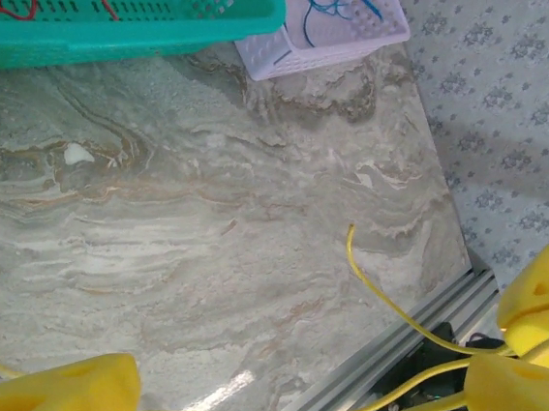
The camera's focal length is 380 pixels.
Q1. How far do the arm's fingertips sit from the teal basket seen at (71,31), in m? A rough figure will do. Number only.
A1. 0.24

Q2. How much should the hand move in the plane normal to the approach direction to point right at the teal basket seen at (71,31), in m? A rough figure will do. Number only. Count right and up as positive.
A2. -0.13, 0.08

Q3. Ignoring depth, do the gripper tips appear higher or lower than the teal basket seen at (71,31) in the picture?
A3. lower

